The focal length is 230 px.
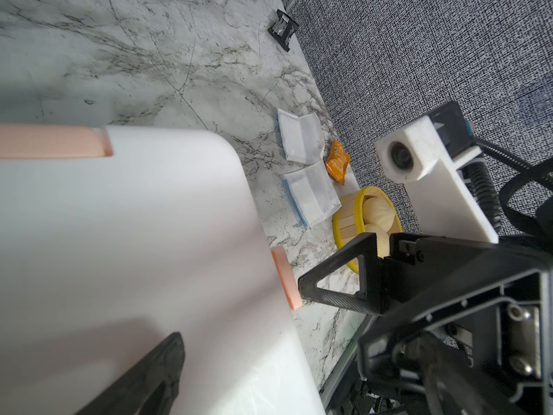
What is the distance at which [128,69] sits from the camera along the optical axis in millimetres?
281

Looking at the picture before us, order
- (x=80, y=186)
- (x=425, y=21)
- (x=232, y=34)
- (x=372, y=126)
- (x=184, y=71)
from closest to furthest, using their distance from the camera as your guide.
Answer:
(x=80, y=186), (x=184, y=71), (x=232, y=34), (x=425, y=21), (x=372, y=126)

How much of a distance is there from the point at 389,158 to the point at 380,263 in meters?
0.084

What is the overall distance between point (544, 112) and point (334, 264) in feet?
1.659

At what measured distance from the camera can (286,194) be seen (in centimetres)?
38.6

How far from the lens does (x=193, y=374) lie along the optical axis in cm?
11.6

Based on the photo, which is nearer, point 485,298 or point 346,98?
point 485,298

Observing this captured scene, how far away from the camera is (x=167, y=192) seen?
0.129m

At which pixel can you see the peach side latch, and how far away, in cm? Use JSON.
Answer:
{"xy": [287, 279], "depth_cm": 16.3}

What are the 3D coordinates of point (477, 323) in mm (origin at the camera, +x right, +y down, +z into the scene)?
(84, 46, 89)

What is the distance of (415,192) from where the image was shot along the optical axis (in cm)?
13.9

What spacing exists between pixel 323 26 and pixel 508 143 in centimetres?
48.4

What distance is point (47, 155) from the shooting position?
0.335 ft

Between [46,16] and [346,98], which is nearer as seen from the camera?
[46,16]

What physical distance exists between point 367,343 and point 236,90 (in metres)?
0.380

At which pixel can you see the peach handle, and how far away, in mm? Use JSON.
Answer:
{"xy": [28, 140], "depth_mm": 98}

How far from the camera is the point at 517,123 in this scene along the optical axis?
395 millimetres

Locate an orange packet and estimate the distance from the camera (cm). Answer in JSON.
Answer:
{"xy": [338, 164], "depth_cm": 48.7}

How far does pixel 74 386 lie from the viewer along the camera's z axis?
0.312ft

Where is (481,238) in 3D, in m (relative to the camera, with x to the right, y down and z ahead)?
(0.108, 0.015, 0.113)

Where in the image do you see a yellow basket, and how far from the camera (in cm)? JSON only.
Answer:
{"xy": [368, 189], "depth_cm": 44.8}
